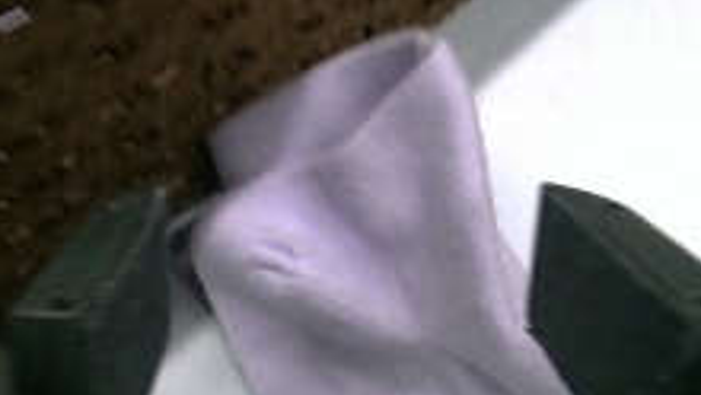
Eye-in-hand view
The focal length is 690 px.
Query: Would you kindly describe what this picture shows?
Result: A pale purple fabric item that looks like a sock lies between two dark gripper jaws, with a brown woven-looking surface and a white surface behind it.
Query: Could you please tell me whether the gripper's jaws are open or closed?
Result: Open
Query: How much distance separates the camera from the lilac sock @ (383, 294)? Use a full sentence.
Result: Seen from the camera, the lilac sock @ (383, 294) lies at a depth of 15.5 cm.
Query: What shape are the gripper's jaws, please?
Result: They are chunky and block-like, with angled edges.
